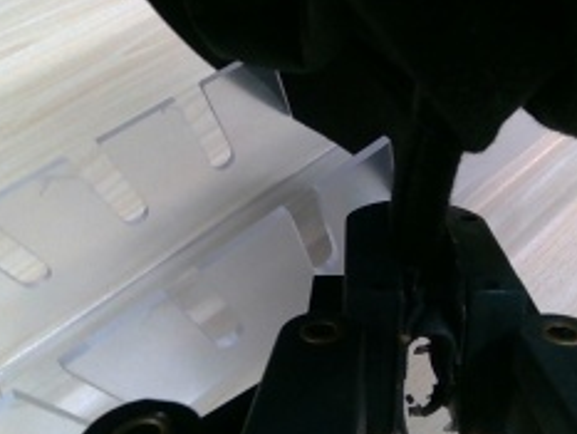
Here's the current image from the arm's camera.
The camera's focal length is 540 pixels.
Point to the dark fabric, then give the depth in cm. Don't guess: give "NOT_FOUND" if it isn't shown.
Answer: (424, 192), 8 centimetres
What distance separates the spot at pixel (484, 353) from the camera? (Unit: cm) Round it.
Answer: approximately 8 centimetres
